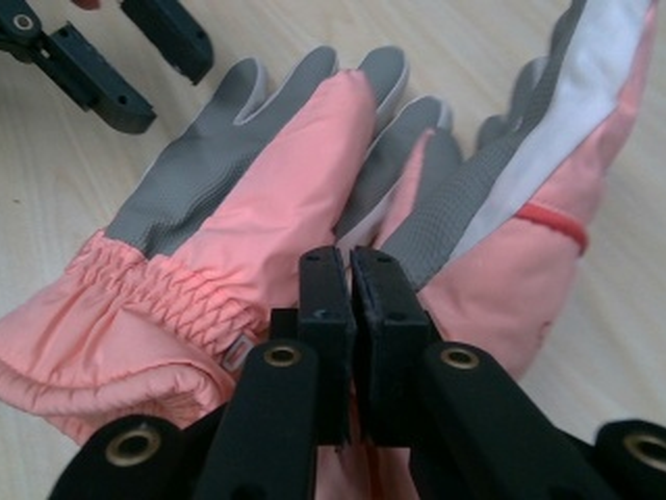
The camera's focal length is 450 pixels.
Question: I want to know how far the spot at pixel (155, 36) is from the camera.
Answer: 0.174 metres

Question: For this image, determine the depth of the spot at pixel (594, 198).
Answer: 0.142 metres

Question: Determine whether the spot at pixel (78, 136) is positioned at a distance of less than 0.5 metres from the camera.
Answer: yes

Question: Is the spot at pixel (304, 40) set back farther from the camera than the spot at pixel (411, 355)?
Answer: yes

Question: Is it the case that the spot at pixel (306, 394) is closer to the camera than the spot at pixel (621, 219)?
Answer: yes

Question: How far off is the spot at pixel (78, 136) from the spot at pixel (155, 36)?
Answer: 0.092 metres

Question: Now find how far the spot at pixel (304, 40) is from the spot at pixel (306, 394).
Answer: 0.248 metres

